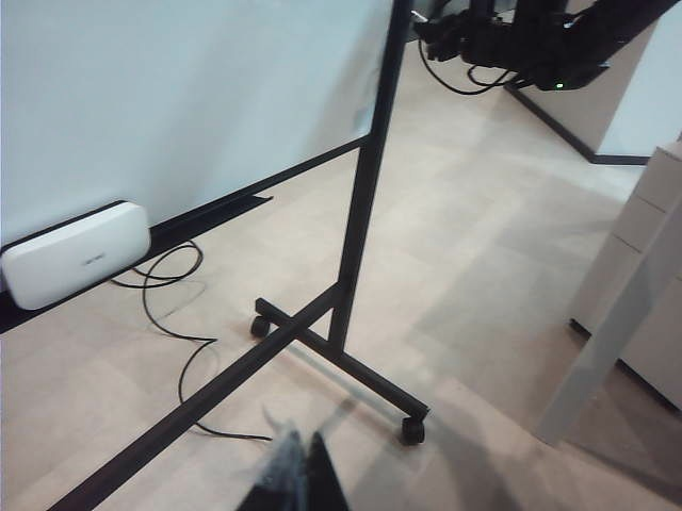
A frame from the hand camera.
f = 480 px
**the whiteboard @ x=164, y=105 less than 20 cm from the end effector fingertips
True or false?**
False.

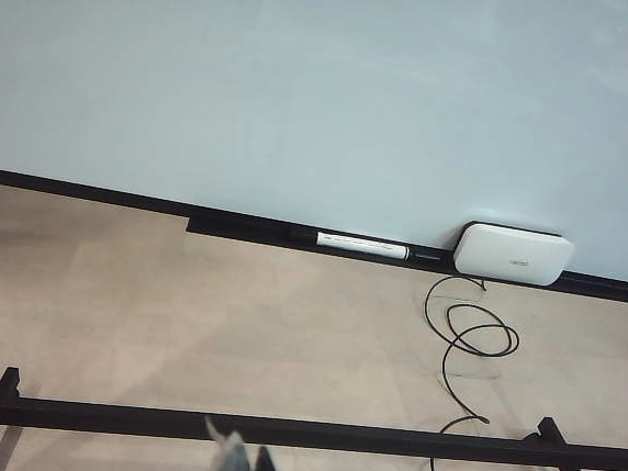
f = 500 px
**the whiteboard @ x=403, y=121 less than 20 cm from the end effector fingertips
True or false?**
False.

